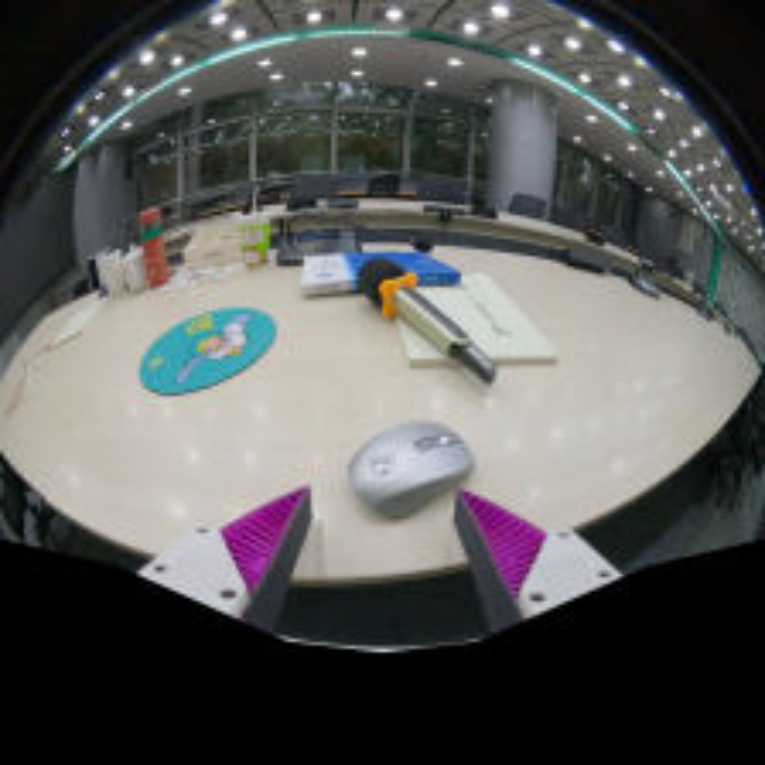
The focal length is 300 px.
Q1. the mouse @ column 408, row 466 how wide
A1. ~6.3 cm

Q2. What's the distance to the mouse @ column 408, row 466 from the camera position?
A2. ~20.0 cm

